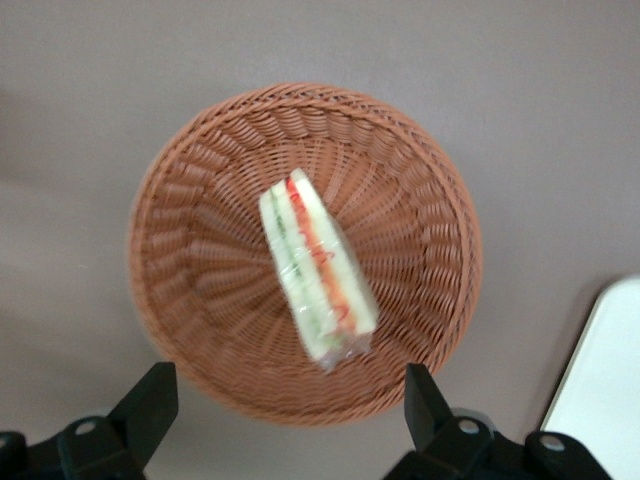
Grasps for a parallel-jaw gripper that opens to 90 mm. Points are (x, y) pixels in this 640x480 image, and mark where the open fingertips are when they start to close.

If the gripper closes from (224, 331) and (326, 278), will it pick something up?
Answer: No

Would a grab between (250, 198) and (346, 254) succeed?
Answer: No

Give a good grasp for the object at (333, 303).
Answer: [[271, 308], [374, 260]]

